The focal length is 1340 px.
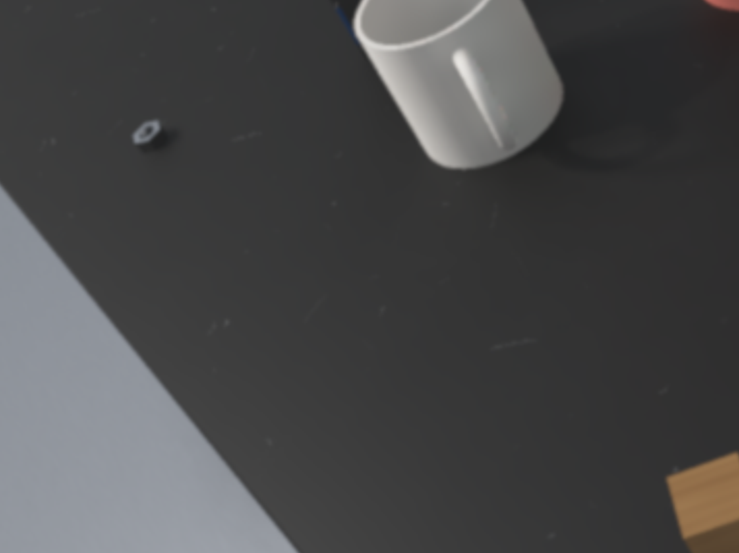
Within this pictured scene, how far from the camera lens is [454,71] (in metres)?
0.708

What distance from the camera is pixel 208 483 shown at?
78.53 inches

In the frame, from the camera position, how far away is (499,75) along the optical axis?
2.353 feet

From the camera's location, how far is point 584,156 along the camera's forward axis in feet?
2.356
